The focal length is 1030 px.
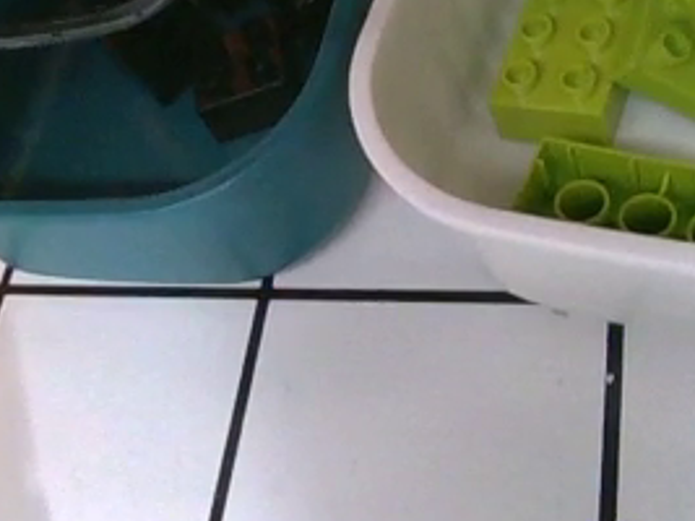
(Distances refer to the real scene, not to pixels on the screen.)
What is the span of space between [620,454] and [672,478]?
0.01 meters

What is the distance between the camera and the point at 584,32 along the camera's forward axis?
0.29m

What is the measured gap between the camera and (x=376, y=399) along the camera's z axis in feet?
0.93

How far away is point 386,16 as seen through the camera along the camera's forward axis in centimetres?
25.8

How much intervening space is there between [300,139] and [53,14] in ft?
0.59

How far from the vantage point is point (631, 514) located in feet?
0.82

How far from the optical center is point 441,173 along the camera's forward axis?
0.29 meters

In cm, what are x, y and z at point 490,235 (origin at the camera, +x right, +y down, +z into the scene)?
(2.9, -0.5, 22.2)

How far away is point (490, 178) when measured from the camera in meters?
0.30

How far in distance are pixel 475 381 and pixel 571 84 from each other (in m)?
0.08

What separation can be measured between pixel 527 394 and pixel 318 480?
2.29 inches

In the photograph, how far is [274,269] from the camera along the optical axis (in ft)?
0.99

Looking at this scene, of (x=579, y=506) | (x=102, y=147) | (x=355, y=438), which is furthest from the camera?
(x=102, y=147)

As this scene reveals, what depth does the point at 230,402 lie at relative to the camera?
0.969 feet

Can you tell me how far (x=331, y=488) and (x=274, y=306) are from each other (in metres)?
0.06

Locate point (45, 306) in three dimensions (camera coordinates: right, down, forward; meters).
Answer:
(-0.101, 0.015, 0.334)

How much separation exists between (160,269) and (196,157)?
54 mm

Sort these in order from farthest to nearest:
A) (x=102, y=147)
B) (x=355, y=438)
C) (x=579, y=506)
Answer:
(x=102, y=147) → (x=355, y=438) → (x=579, y=506)

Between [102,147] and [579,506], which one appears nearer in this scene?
[579,506]

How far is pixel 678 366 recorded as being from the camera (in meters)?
0.26

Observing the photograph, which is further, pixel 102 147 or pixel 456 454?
pixel 102 147

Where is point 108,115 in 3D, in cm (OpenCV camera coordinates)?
(-8.6, -5.2, 36.2)
